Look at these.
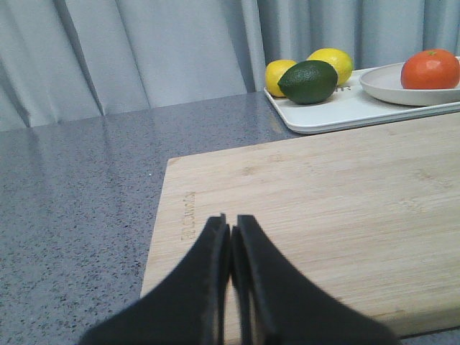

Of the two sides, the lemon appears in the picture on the right.
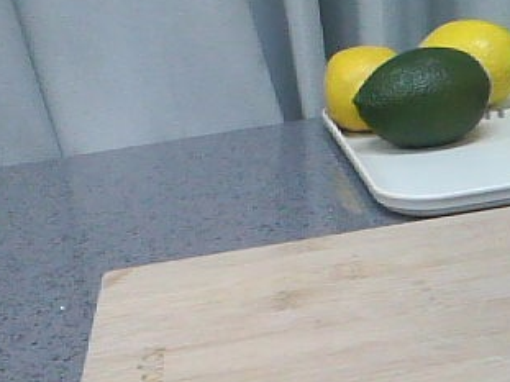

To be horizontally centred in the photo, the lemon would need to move left.
